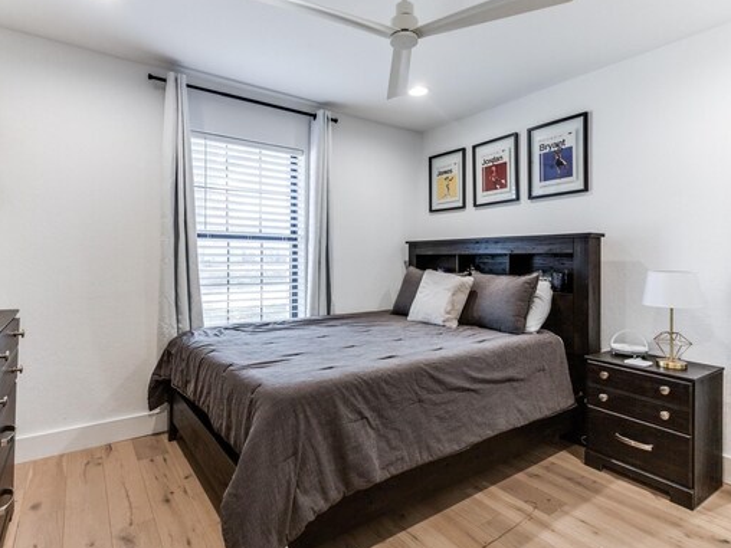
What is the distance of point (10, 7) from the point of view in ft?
7.37

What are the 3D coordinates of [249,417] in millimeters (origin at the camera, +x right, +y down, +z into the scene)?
(-457, 565, 1644)

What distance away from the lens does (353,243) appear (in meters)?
3.95

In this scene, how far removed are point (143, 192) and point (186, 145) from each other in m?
0.44

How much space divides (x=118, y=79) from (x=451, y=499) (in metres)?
3.37

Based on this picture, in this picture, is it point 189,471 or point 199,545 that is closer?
point 199,545

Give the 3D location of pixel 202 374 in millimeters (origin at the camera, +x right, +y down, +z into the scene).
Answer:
(-864, 530, 2203)

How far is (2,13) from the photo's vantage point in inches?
90.6

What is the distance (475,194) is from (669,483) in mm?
2507

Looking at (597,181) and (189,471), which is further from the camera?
(597,181)

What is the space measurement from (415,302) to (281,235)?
128 centimetres

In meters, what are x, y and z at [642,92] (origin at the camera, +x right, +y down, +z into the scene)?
(1.82, -1.19, 2.69)

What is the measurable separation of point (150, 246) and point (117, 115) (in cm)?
92

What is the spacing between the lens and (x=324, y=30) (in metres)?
2.42

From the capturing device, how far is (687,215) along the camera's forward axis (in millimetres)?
2509

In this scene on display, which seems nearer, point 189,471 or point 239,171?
point 189,471

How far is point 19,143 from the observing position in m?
2.52

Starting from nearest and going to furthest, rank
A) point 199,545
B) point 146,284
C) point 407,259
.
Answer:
point 199,545, point 146,284, point 407,259

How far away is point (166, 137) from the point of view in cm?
286

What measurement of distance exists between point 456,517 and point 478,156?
114 inches

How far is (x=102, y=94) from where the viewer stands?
109 inches

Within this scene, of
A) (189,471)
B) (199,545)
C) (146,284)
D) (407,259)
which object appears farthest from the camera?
(407,259)

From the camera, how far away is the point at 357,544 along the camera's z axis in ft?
6.13
